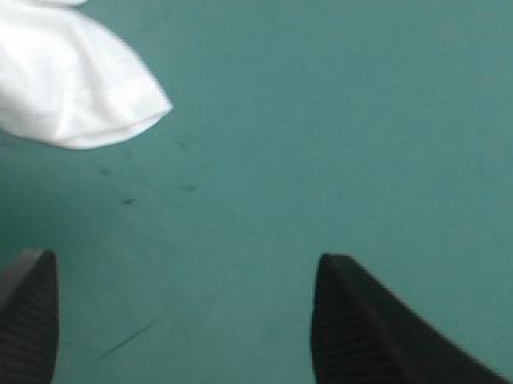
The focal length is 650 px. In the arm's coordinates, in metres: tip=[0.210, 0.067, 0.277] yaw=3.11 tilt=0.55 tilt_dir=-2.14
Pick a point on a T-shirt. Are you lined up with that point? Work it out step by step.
T-shirt: pixel (64, 80)
Where the gripper would land: (56, 234)
Offset right in the image ≈ 0.001 m
Offset up in the image ≈ 0.073 m
Image right, in the arm's axes = (cos(yaw), sin(yaw)) = (cos(3.11), sin(3.11)) = (-1.000, 0.032)
Image up, in the arm's axes = (-sin(yaw), cos(yaw)) = (-0.032, -1.000)
Move = offset right × image right + offset up × image up = 0.001 × (-1.000, 0.032) + 0.073 × (-0.032, -1.000) = (-0.003, -0.073) m
Goal = tip + move = (0.210, 0.067) + (-0.003, -0.073) = (0.207, -0.006) m
Length of the move = √((-0.003)² + (-0.073)²) = 0.073 m
Lined up (within 0.02 m)? 0.073 ≥ 0.02, so no
